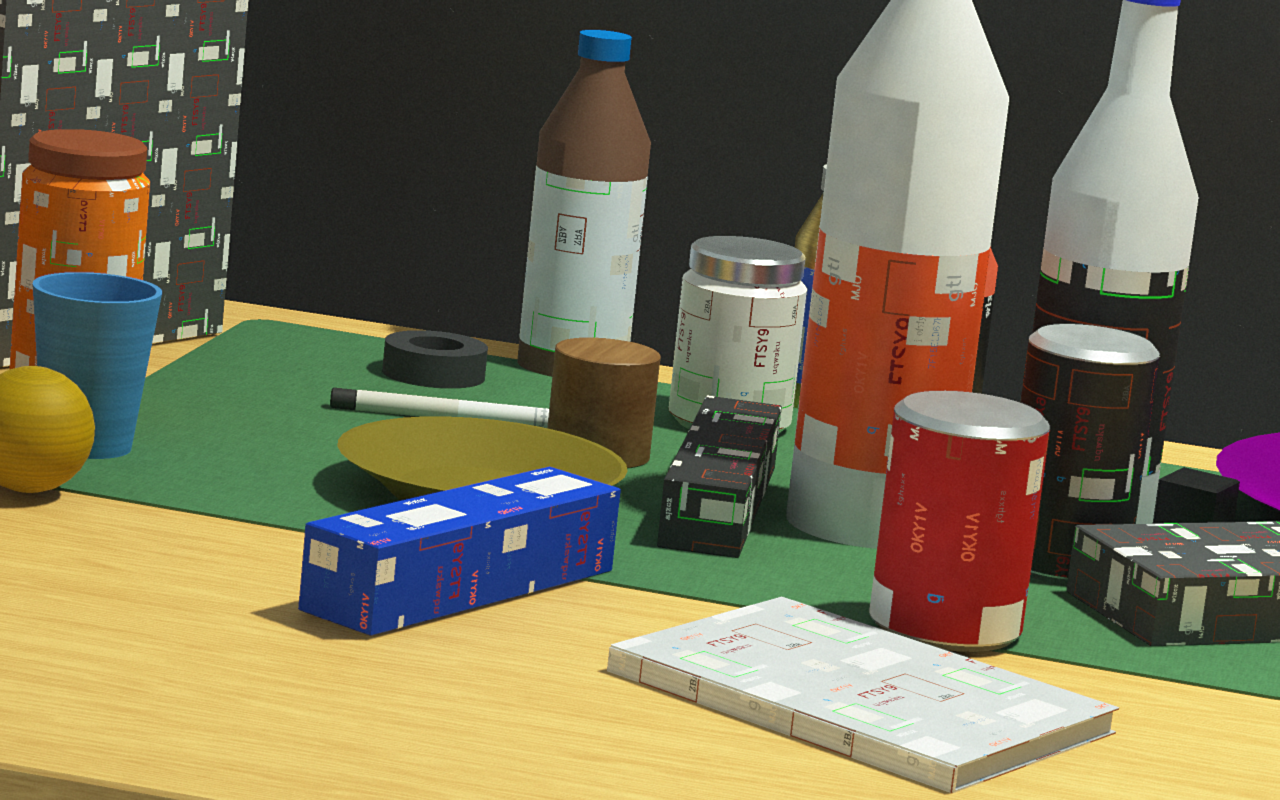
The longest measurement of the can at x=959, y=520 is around 12 centimetres.
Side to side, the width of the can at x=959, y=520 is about 7 centimetres.
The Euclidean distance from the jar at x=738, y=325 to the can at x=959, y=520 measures 37 centimetres.
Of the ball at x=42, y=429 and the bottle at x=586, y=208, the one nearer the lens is the ball.
